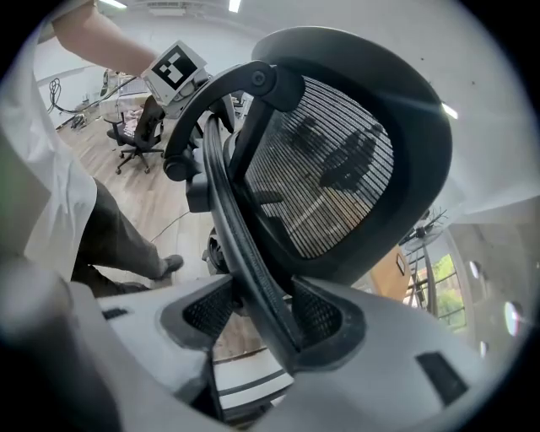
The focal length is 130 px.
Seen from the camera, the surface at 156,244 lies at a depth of 0.84 m.
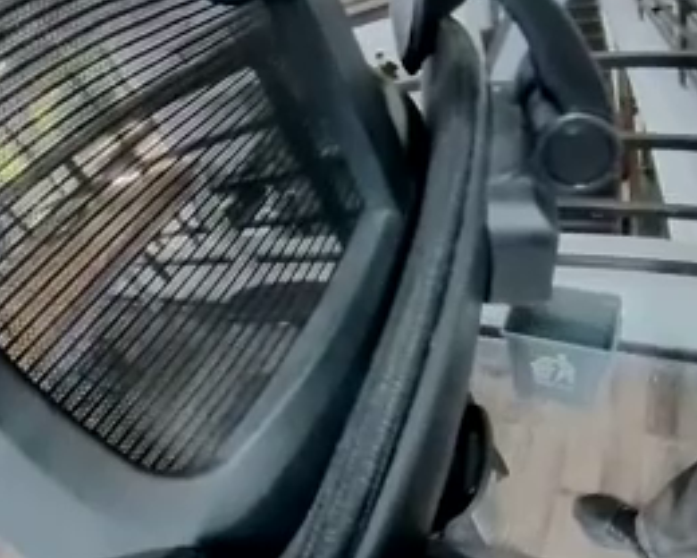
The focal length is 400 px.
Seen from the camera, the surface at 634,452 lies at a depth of 0.87 m.
